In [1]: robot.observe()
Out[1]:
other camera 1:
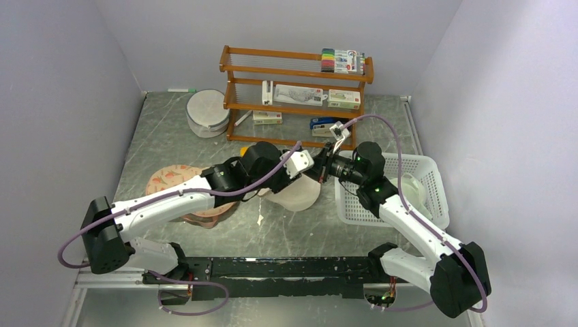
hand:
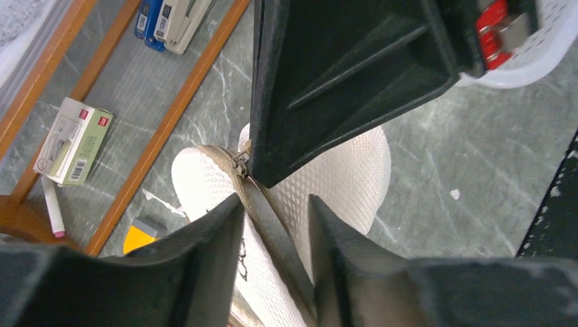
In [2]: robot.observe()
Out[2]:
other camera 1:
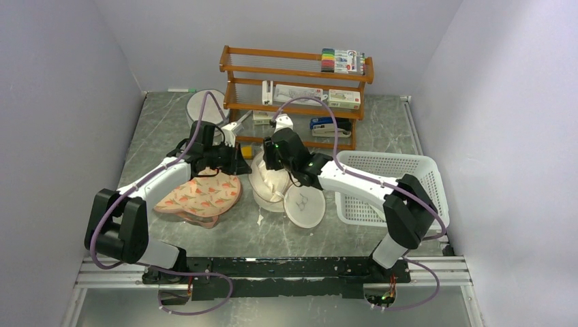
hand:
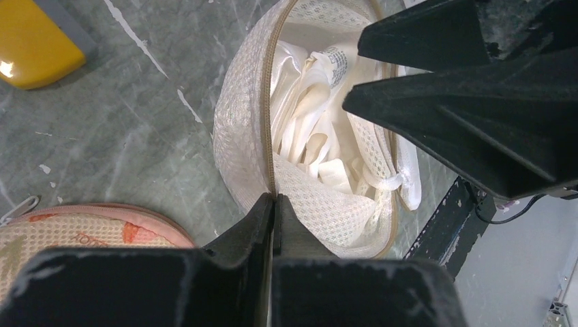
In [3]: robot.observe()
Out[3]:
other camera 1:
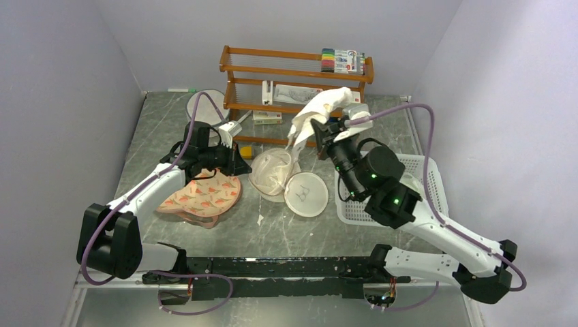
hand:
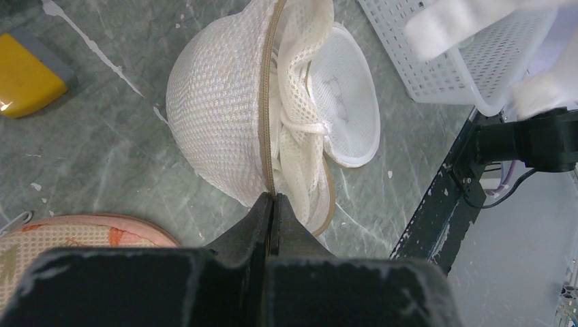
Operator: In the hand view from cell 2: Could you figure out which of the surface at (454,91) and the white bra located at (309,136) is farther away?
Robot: The white bra located at (309,136).
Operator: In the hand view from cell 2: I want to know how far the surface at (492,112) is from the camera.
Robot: 10 cm.
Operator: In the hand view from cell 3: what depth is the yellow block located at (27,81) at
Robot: 19 cm.
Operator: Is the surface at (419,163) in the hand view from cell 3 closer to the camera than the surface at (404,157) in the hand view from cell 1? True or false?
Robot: False.
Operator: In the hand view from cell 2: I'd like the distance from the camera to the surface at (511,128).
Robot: 10 cm.
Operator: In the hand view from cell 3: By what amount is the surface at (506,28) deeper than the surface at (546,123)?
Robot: 9 cm.
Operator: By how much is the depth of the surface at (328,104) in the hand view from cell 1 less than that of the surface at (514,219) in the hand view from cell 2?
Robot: 44 cm.
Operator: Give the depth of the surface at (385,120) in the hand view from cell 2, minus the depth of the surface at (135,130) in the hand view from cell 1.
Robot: -31 cm.
